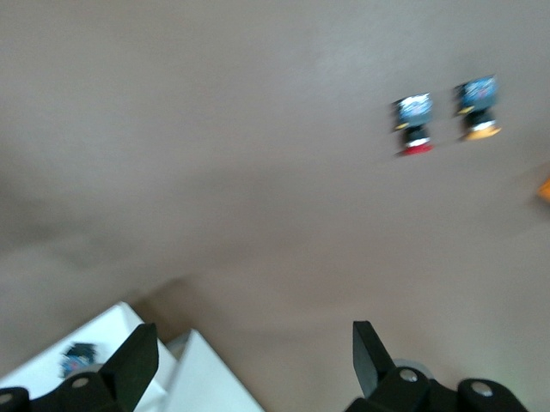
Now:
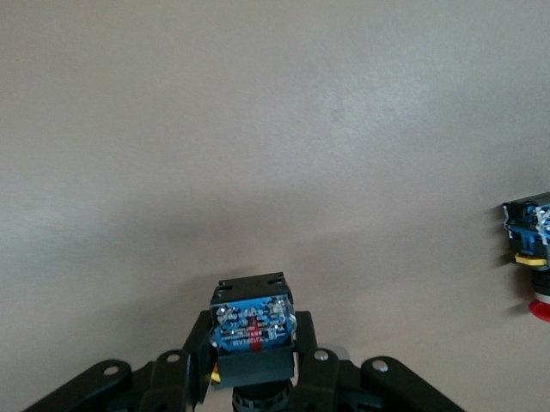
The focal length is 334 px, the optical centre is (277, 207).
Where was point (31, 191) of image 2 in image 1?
[177, 88]
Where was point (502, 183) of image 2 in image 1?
[395, 91]
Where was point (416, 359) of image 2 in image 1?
[351, 176]
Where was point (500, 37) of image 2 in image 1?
[397, 19]
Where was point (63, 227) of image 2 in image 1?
[191, 106]
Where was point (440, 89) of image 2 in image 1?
[367, 44]
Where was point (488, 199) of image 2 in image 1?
[388, 99]
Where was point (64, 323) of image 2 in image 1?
[190, 151]
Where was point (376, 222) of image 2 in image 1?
[334, 108]
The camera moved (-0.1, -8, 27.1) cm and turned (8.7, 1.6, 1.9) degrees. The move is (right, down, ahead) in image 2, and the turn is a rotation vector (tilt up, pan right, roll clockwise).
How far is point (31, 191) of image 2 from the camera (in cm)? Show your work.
In image 1: (177, 88)
Lens distortion: small
Without the rotation = (177, 88) rotated by (-8.7, -1.6, -1.9) degrees = (168, 145)
Disparity in x = 168 − 31 = 137 px
Pixels from centre = 168 − 277 = -109 px
Depth = (focal length × move right − pixels from centre × move ahead) ÷ disparity = (334 × (-0.1) − (-109) × 27.1) ÷ 137 = (-33.4 − (-2953.9)) ÷ 137 = 2920.5 ÷ 137 = 21.3 cm
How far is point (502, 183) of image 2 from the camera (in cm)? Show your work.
In image 1: (395, 91)
Lens distortion: small
Without the rotation = (395, 91) rotated by (-8.7, -1.6, -1.9) degrees = (377, 143)
Disparity in x = 377 − 502 = -125 px
Pixels from centre = 377 − 277 = 100 px
Depth = (focal length × move right − pixels from centre × move ahead) ÷ disparity = (334 × (-0.1) − 100 × 27.1) ÷ (-125) = (-33.4 − 2710) ÷ (-125) = -2743.4 ÷ (-125) = 21.9 cm
